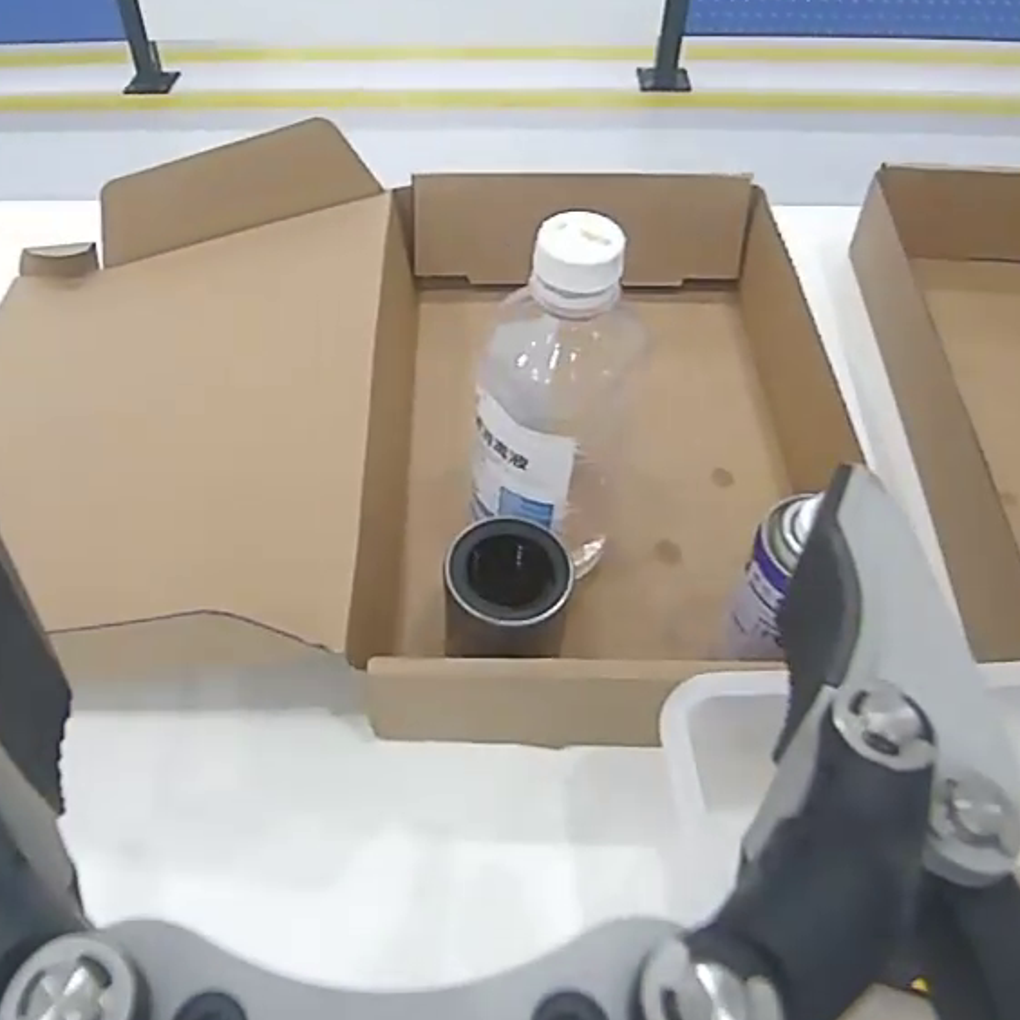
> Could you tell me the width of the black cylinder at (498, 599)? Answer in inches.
1.9
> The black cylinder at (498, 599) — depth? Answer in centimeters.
35.2
